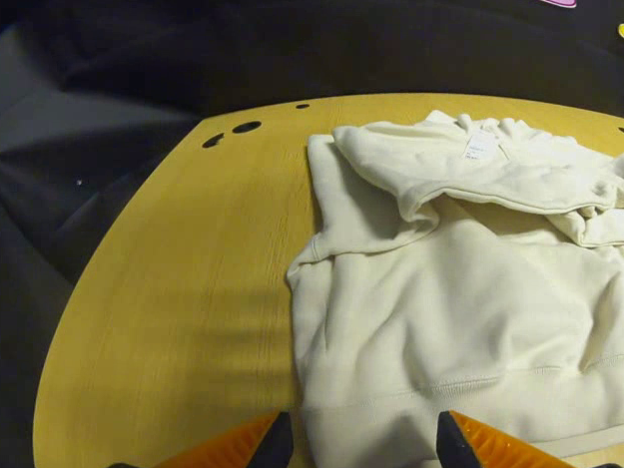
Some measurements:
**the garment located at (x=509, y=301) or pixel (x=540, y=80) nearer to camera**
the garment located at (x=509, y=301)

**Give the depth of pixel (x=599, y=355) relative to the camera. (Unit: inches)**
approximately 4.7 inches

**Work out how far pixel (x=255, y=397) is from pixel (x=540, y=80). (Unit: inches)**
approximately 31.8 inches

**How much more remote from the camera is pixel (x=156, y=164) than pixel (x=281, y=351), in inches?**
approximately 18.8 inches

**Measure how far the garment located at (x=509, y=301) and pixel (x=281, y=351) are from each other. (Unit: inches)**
approximately 5.8 inches

